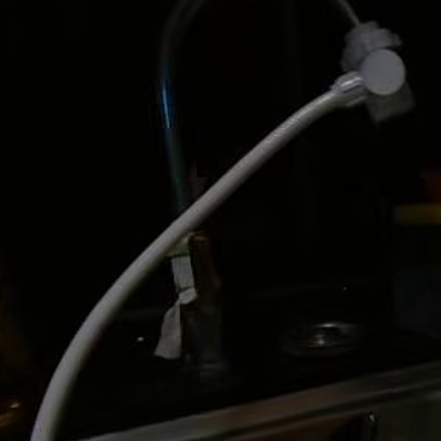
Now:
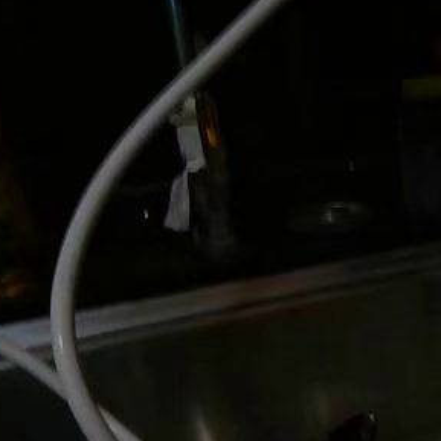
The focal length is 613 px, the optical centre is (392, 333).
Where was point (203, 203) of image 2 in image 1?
[196, 330]
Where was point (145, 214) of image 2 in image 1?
[140, 340]
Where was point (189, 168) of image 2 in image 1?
[181, 299]
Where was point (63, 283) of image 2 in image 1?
[45, 433]
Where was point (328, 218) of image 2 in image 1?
[320, 341]
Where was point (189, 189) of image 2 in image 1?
[181, 319]
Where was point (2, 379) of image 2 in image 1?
out of view
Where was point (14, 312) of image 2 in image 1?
out of view
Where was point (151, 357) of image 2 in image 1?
out of view
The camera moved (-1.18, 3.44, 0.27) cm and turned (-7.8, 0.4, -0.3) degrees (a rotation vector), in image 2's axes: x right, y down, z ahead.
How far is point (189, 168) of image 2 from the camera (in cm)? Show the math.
In image 1: (181, 299)
Lens distortion: small
With the camera's turn undone = (181, 299) rotated by (7.8, -0.4, 0.3) degrees = (173, 213)
Parallax in y = 213 - 168 = 45 px
Pixels from centre = 213 - 333 = -120 px
Depth = (focal length * move down - pixels from centre * move ahead) / parallax = (613 * 3.44 - (-120) * 0.27) / 45 = (2108.72 - (-32.4)) / 45 = 2141.12 / 45 = 47.6 cm
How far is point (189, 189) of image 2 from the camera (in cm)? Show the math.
In image 1: (181, 319)
Lens distortion: small
With the camera's turn undone = (181, 319) rotated by (7.8, -0.4, 0.3) degrees = (174, 233)
Parallax in y = 233 - 189 = 44 px
Pixels from centre = 233 - 333 = -100 px
Depth = (focal length * move down - pixels from centre * move ahead) / parallax = (613 * 3.44 - (-100) * 0.27) / 44 = (2108.72 - (-27)) / 44 = 2135.72 / 44 = 48.5 cm
